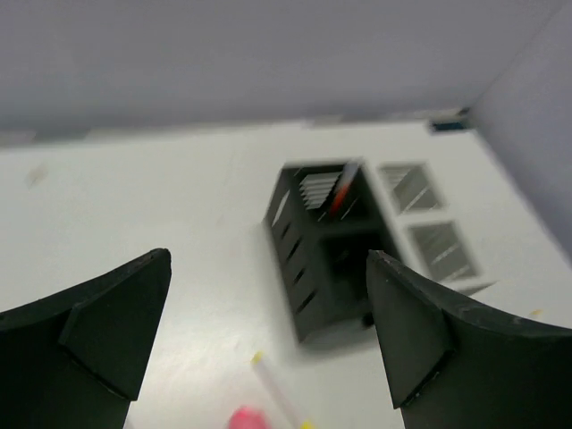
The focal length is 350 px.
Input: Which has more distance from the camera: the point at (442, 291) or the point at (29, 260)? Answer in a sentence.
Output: The point at (29, 260) is the more distant one.
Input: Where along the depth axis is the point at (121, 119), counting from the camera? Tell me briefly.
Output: Looks like 55.2cm.
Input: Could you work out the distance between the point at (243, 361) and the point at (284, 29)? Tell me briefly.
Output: approx 45.6cm
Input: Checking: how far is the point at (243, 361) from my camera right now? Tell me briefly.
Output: 42.9cm from the camera.
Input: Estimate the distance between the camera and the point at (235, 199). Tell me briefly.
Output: Roughly 55.2cm.
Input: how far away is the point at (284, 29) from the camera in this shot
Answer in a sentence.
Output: It's about 50.3cm away.
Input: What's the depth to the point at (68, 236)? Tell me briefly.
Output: Close to 46.5cm.
